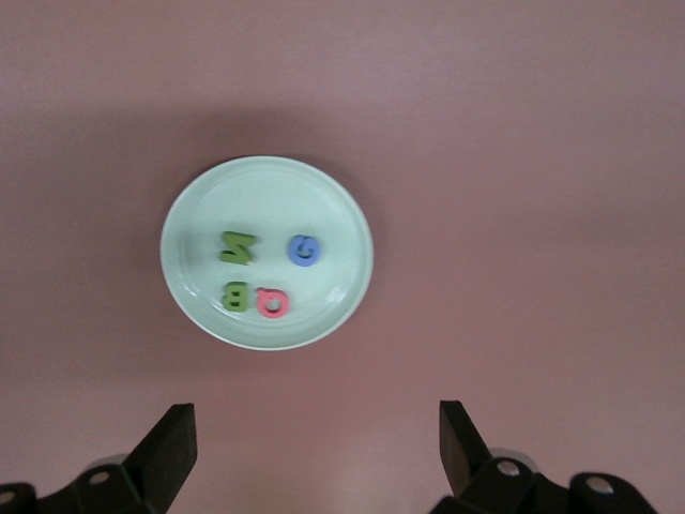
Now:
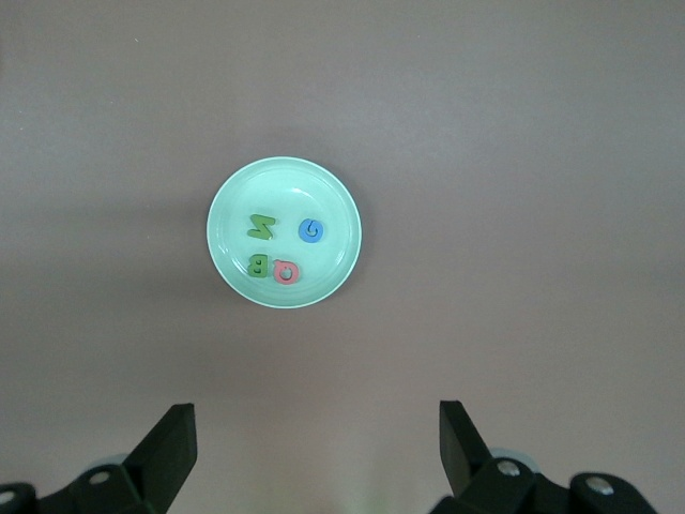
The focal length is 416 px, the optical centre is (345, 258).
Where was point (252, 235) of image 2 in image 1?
[224, 258]
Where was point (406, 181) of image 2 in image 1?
[428, 179]
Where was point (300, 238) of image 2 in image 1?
[289, 260]
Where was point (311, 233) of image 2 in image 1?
[304, 254]
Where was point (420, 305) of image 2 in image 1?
[443, 331]
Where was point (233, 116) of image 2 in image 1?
[184, 96]
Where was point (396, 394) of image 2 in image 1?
[413, 429]
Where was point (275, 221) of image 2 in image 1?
[255, 239]
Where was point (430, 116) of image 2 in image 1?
[463, 88]
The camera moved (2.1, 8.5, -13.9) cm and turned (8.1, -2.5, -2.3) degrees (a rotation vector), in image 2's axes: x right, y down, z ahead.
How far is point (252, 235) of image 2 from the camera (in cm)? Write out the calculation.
Same point in image 1: (224, 258)
Lens distortion: small
Without the rotation = (224, 258) rotated by (-8.1, 2.5, 2.3) degrees = (241, 312)
Disparity in y = 312 - 235 = 77 px
Pixels from centre = 312 - 258 = 54 px
Depth = (focal length * move down - pixels from centre * move ahead) / disparity = (416 * 8.5 - 54 * (-13.9)) / 77 = (3536 - (-750.6)) / 77 = 4286.6 / 77 = 55.7 cm
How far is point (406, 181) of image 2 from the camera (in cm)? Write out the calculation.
Same point in image 1: (428, 179)
Lens distortion: small
Without the rotation = (428, 179) rotated by (-8.1, 2.5, 2.3) degrees = (448, 242)
Disparity in y = 242 - 181 = 61 px
Pixels from centre = 242 - 258 = -16 px
Depth = (focal length * move down - pixels from centre * move ahead) / disparity = (416 * 8.5 - (-16) * (-13.9)) / 61 = (3536 - 222.4) / 61 = 3313.6 / 61 = 54.3 cm
